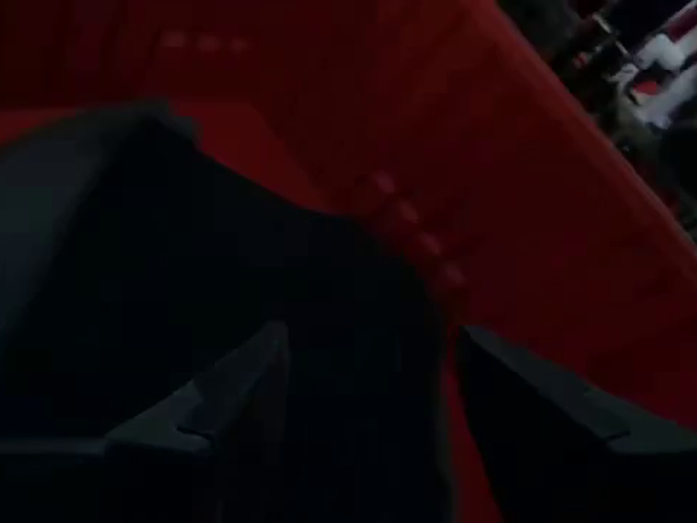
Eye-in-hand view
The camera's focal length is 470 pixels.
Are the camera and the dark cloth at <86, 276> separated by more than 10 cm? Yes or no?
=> Yes.
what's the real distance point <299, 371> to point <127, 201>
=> 11.5 cm.
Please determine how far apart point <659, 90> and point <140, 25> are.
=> 246.8 cm.
